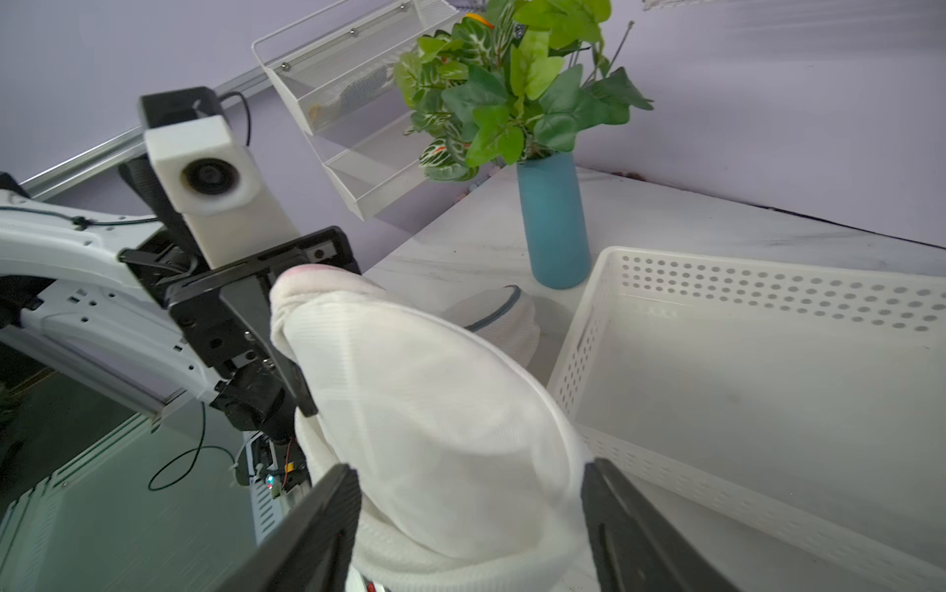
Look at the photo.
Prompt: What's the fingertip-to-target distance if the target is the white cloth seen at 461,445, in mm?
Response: 23 millimeters

